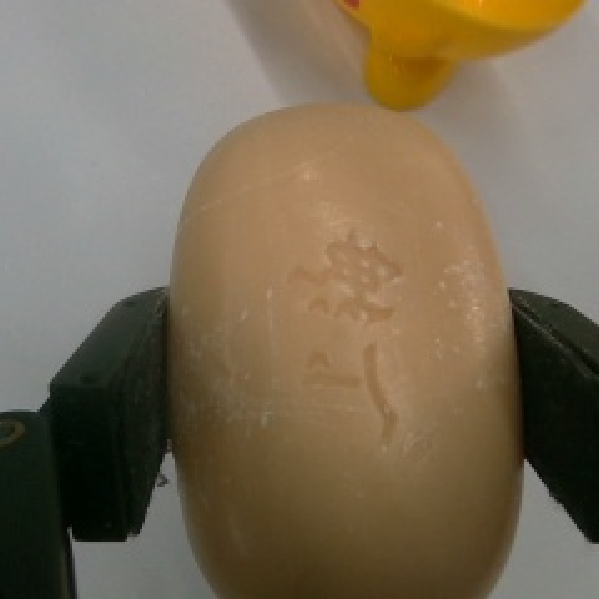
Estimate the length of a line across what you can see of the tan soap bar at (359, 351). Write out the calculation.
Real size ≈ 5.3 cm
Edges: (168, 351), (515, 351)
Size in the image = 515 - 168 = 347 px
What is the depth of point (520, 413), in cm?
8.2
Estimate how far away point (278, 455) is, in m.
0.071
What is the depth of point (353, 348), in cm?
7.3
